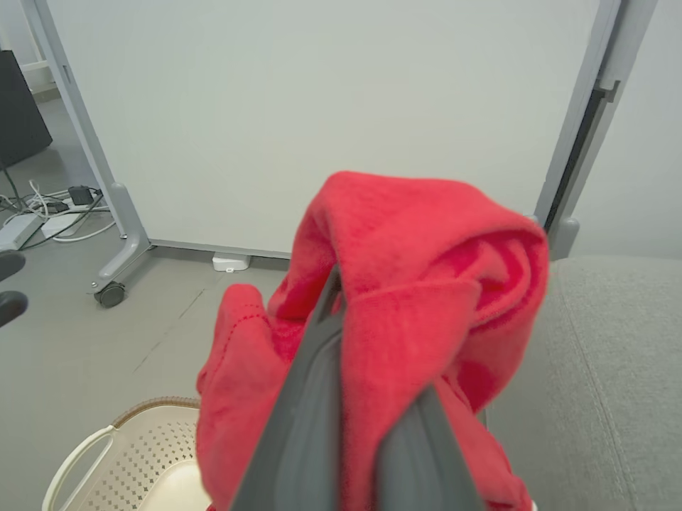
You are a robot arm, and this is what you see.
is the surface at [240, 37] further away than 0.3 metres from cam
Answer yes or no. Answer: Yes
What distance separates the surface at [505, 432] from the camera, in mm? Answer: 388 millimetres
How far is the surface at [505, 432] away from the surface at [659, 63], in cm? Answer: 60.4 centimetres
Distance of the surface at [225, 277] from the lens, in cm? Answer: 94.2 centimetres
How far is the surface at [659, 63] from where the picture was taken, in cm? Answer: 49.0 centimetres
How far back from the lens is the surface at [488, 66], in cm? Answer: 55.4 centimetres
